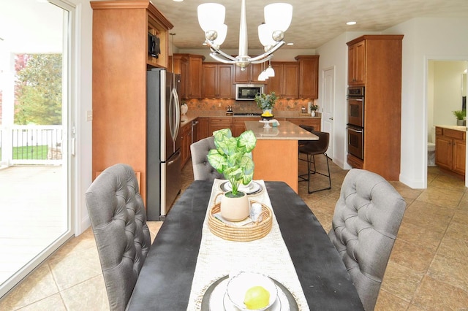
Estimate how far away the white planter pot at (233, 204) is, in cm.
141.2
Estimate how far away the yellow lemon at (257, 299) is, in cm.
85.3
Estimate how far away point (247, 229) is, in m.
1.37
